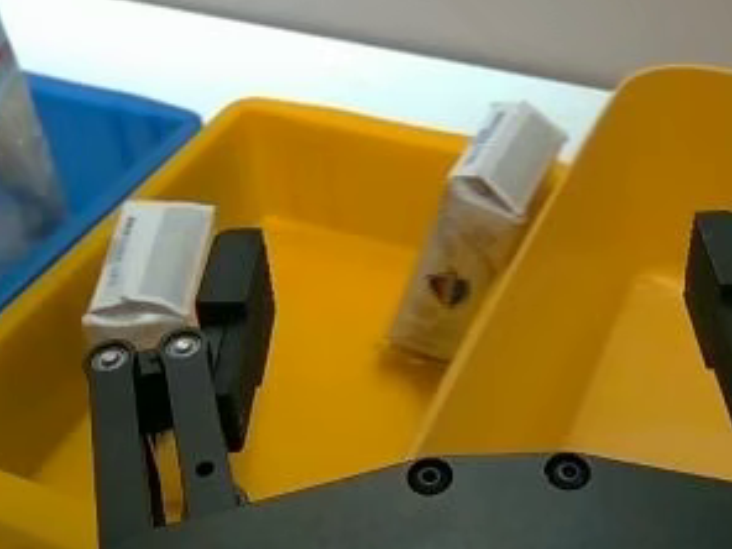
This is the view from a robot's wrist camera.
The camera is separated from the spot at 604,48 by 601 millimetres.
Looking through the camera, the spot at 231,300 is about 170 millimetres away.
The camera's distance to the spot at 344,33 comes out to 668 millimetres.
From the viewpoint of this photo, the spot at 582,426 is 414 millimetres away.
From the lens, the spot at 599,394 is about 427 millimetres away.
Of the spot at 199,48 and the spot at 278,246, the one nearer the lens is the spot at 278,246.
